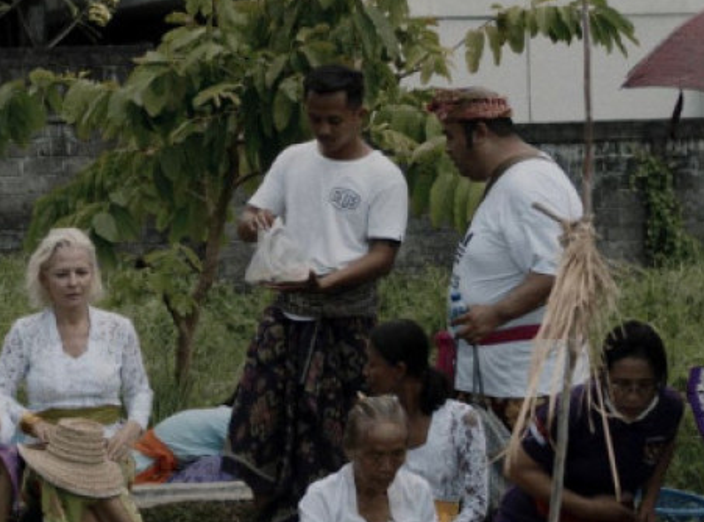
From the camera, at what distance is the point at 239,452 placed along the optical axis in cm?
865

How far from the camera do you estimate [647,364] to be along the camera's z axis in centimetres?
771

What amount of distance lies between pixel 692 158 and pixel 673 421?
12031 mm

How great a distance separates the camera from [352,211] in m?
8.34

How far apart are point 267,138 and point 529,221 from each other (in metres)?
2.53

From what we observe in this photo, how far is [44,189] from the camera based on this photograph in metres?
17.1

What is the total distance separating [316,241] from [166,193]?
1.90 meters

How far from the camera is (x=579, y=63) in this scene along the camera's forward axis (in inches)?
917

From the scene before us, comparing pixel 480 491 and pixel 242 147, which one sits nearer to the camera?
pixel 480 491

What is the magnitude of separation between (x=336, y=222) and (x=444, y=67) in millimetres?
2191

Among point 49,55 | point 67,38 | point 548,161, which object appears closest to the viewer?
point 548,161

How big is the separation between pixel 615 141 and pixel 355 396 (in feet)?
37.2

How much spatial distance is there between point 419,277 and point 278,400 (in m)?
8.66

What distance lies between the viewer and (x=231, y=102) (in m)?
9.91

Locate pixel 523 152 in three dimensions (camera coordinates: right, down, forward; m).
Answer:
(0.65, -0.41, 7.77)

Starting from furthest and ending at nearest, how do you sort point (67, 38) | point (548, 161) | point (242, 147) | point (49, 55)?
point (67, 38) → point (49, 55) → point (242, 147) → point (548, 161)

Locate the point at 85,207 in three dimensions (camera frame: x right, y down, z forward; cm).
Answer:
(-134, -27, 1007)

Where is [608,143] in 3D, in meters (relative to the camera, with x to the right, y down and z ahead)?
(2.42, -1.12, 19.43)

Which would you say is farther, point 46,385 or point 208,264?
point 208,264

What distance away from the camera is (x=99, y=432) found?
332 inches

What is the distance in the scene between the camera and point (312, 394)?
8.48 meters

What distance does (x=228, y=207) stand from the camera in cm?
1039

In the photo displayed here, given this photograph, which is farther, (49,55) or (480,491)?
(49,55)
